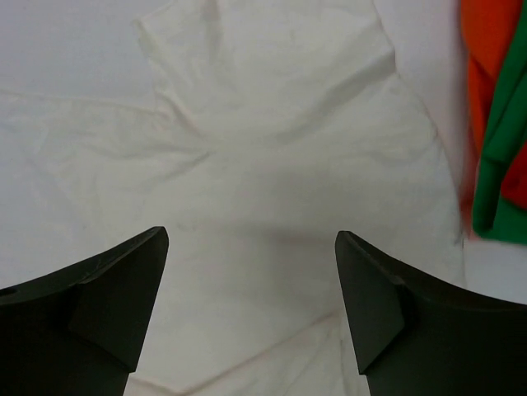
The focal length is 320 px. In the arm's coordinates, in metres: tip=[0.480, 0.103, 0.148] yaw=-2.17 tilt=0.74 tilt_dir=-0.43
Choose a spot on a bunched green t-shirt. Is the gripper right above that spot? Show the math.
Bunched green t-shirt: pixel (503, 148)
Where the gripper would land: (279, 199)
Error right in the picture ≈ 0.141 m
Error up in the picture ≈ 0.043 m
Picture right, in the arm's axes = (cos(yaw), sin(yaw)) = (cos(-2.17), sin(-2.17)) = (-0.564, -0.826)
Picture up, in the arm's axes = (-sin(yaw), cos(yaw)) = (0.826, -0.564)
Move = error right × picture right + error up × picture up = 0.141 × (-0.564, -0.826) + 0.043 × (0.826, -0.564) = (-0.044, -0.141) m
Goal = tip + move = (0.480, 0.103) + (-0.044, -0.141) = (0.436, -0.038) m
Length of the move = √((-0.044)² + (-0.141)²) = 0.148 m
Lined up (within 0.02 m)? 0.148 ≥ 0.02, so no
